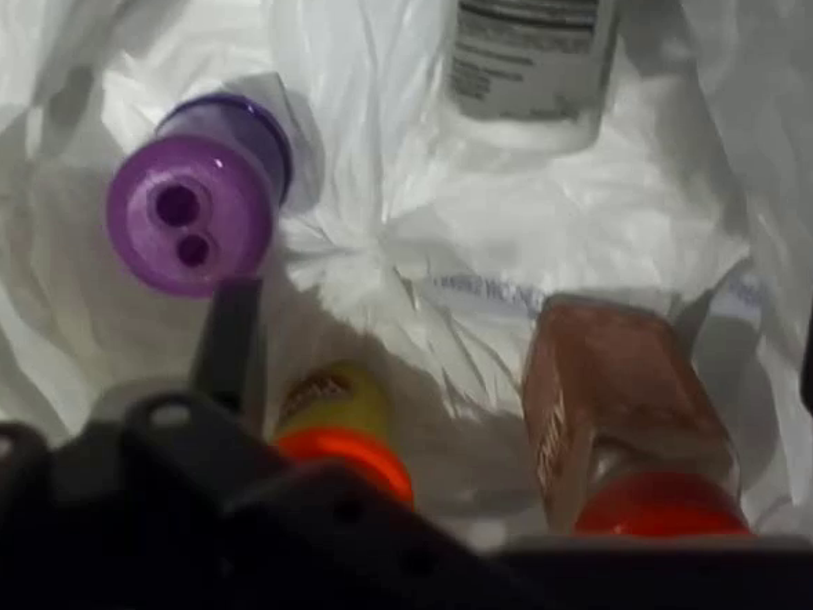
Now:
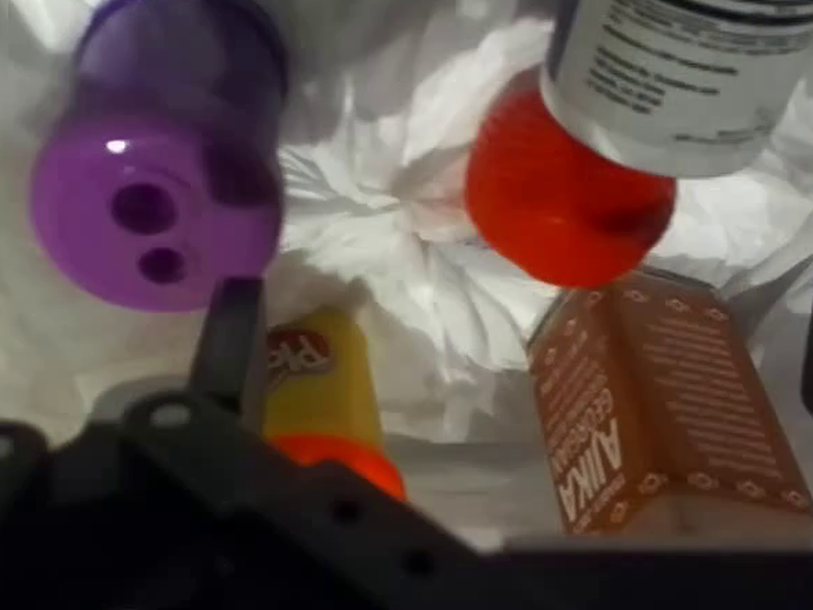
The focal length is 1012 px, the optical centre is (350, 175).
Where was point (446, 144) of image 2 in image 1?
[412, 205]
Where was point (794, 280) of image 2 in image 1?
[712, 299]
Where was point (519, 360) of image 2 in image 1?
[513, 401]
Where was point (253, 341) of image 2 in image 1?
on the gripper
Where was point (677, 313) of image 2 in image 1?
[621, 328]
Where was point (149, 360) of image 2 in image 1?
hidden
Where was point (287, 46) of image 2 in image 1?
[288, 136]
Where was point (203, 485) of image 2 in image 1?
on the gripper
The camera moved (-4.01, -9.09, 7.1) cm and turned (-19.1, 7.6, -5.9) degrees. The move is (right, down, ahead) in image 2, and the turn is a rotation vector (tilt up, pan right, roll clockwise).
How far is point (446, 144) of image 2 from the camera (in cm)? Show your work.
In image 1: (412, 205)
Lens distortion: small
Without the rotation = (412, 205) rotated by (19.1, -7.6, 5.9) degrees = (291, -143)
Disparity in y = -143 - 144 = -287 px
Pixels from centre = -143 - 175 = -318 px
Depth = (focal length * move down - pixels from centre * move ahead) / disparity = (1012 * (-9.09) - (-318) * 7.1) / (-287) = (-9199.08 - (-2257.8)) / (-287) = -6941.28 / (-287) = 24.2 cm
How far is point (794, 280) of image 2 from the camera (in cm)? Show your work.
In image 1: (712, 299)
Lens distortion: small
Without the rotation = (712, 299) rotated by (19.1, -7.6, 5.9) degrees = (572, -11)
Disparity in y = -11 - 280 = -291 px
Pixels from centre = -11 - 175 = -186 px
Depth = (focal length * move down - pixels from centre * move ahead) / disparity = (1012 * (-9.09) - (-186) * 7.1) / (-291) = (-9199.08 - (-1320.6)) / (-291) = -7878.48 / (-291) = 27.1 cm
